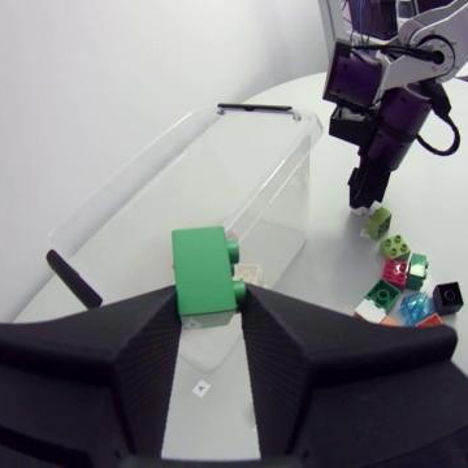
**What is the longest measurement of the green brick at (203, 265)? A rough figure will do.**
3 cm.

**Give your best guess for how wide the green brick at (203, 265) is. A rough figure will do.**
2 cm.

